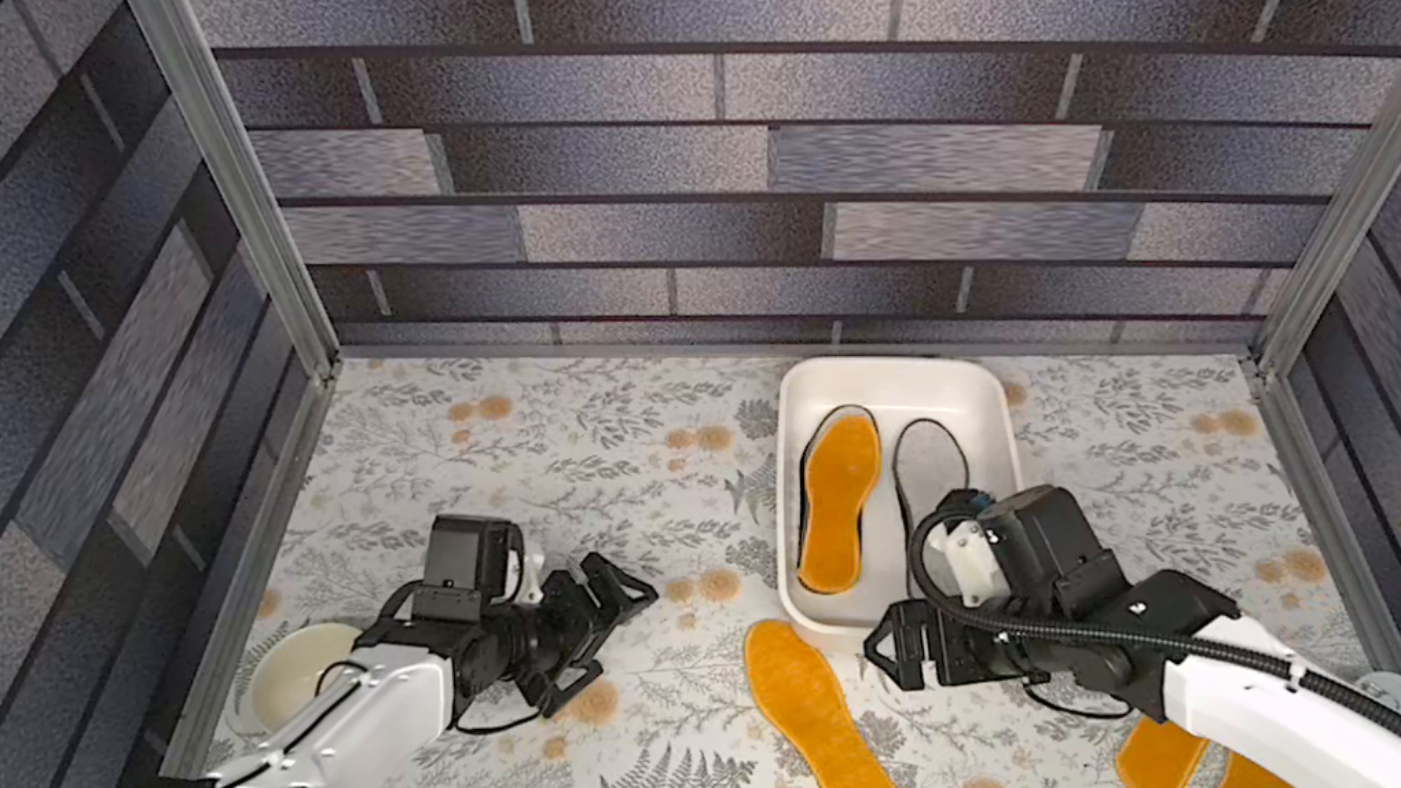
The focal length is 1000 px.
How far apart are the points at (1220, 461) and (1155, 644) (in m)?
0.647
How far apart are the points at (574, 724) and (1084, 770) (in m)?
0.470
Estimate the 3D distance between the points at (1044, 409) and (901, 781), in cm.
49.6
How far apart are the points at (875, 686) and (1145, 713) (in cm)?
38.8
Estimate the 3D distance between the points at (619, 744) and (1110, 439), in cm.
65.1
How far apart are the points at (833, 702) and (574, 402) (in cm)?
48.2
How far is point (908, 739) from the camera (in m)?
0.924
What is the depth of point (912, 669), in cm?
74.7
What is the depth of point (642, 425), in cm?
116.4
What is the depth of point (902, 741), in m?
0.922
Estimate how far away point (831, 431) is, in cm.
113.0
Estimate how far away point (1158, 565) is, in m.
1.045
